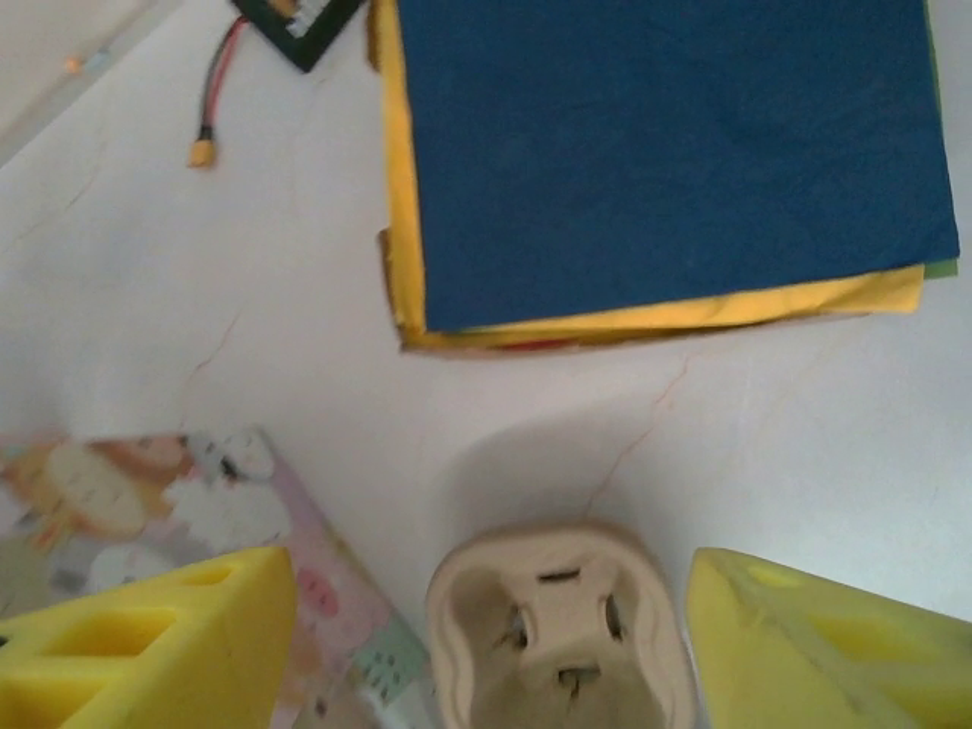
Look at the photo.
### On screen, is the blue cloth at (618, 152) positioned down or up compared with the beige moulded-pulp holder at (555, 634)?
up

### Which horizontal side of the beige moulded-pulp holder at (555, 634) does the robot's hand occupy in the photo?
left

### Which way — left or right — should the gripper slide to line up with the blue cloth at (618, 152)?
right

